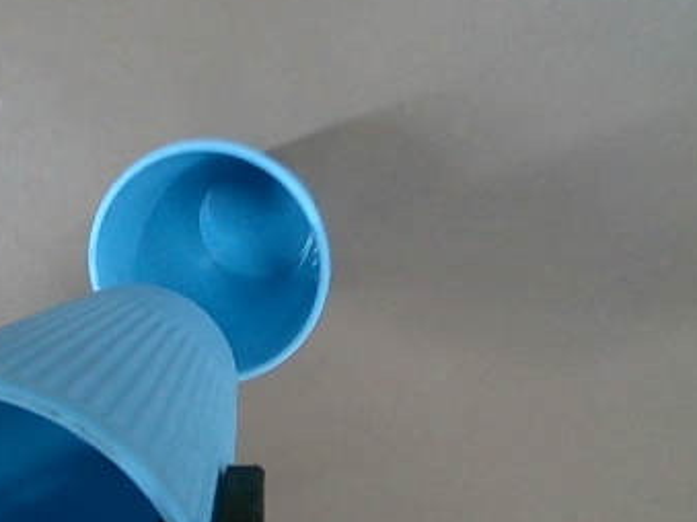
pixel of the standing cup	x=225, y=249
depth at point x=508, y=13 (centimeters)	34.2
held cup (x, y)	x=1, y=496
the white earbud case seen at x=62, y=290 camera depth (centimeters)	White earbud case not found
